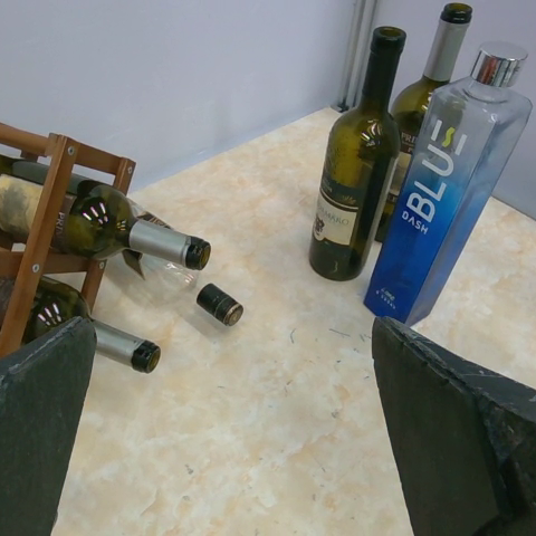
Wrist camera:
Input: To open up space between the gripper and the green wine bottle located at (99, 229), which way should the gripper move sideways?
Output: right
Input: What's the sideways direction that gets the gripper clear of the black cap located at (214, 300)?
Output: right
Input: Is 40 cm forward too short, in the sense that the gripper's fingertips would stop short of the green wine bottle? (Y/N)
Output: N
